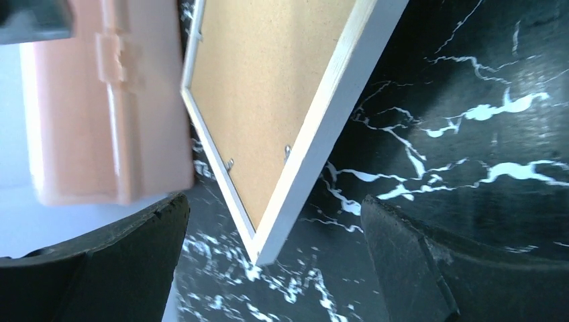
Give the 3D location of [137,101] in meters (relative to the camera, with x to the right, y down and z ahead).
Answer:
(-0.214, -0.094, 0.436)

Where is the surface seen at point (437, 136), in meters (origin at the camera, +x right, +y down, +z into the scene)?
(0.096, -0.017, 0.175)

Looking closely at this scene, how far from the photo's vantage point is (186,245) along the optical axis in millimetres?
563

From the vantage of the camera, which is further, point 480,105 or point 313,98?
point 313,98

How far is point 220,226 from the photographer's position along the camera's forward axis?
0.434 m

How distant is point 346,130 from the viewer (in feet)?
0.757

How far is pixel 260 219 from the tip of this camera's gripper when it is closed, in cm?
11.3

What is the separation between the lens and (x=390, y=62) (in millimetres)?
196

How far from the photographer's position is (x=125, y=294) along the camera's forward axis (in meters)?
0.088

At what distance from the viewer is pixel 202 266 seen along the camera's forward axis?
0.504m

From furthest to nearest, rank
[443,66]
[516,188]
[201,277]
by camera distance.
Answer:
[201,277], [443,66], [516,188]

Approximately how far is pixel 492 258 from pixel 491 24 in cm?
13.8

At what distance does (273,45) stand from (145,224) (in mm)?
192

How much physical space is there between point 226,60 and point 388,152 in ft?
0.720

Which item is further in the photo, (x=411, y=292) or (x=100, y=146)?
(x=100, y=146)

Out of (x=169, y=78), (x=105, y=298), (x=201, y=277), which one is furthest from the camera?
(x=201, y=277)

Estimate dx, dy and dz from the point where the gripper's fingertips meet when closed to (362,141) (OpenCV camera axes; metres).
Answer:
(0.065, -0.035, 0.070)

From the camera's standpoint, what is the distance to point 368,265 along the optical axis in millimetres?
227

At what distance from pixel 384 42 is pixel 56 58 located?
0.435 meters

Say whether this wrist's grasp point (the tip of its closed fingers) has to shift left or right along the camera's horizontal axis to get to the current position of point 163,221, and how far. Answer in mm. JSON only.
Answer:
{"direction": "left", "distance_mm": 44}

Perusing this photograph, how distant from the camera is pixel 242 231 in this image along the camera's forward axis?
271mm

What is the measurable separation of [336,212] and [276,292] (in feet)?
0.465

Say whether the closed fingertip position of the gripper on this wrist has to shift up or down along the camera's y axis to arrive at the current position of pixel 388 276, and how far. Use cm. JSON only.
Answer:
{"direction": "down", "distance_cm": 2.7}

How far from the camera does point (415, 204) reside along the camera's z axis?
0.190m

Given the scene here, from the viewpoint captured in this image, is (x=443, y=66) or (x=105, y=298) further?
(x=443, y=66)

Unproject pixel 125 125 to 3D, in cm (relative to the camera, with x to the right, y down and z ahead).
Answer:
(-22.4, -5.7, 42.0)

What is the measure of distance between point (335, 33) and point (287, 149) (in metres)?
0.087
